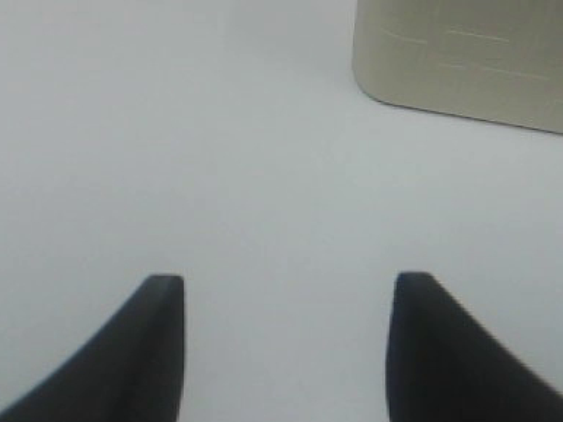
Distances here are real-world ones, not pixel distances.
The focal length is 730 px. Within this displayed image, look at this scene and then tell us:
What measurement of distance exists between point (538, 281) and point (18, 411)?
0.377m

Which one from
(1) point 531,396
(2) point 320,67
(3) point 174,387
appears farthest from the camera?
(2) point 320,67

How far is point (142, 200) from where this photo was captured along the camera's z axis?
1.422 feet

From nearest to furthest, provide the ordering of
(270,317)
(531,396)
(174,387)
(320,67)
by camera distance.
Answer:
(531,396) < (174,387) < (270,317) < (320,67)

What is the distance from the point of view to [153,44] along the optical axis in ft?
1.661

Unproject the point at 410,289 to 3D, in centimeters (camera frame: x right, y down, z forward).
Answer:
(2.0, 1.2, 11.3)

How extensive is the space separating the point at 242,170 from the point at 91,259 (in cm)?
10.4

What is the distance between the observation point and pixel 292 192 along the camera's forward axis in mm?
442

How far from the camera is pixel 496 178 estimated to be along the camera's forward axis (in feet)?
1.489

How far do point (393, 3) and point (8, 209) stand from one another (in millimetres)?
250

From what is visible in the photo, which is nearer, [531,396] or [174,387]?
[531,396]

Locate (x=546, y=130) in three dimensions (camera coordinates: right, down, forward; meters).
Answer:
(0.173, -0.052, 0.474)

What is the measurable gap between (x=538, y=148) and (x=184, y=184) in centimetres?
22.8

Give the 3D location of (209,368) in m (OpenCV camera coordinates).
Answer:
(-0.036, 0.079, 0.380)

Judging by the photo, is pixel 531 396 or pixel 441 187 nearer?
pixel 531 396

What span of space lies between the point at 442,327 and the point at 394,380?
2.2 centimetres

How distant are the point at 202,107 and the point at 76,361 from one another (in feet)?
1.298

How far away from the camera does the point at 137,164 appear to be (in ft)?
1.470

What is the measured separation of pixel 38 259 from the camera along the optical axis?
409 millimetres

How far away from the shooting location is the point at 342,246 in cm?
42.2

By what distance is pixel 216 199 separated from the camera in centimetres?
43.6

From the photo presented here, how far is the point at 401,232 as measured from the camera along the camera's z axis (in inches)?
16.88

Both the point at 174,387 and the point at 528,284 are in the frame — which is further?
the point at 528,284
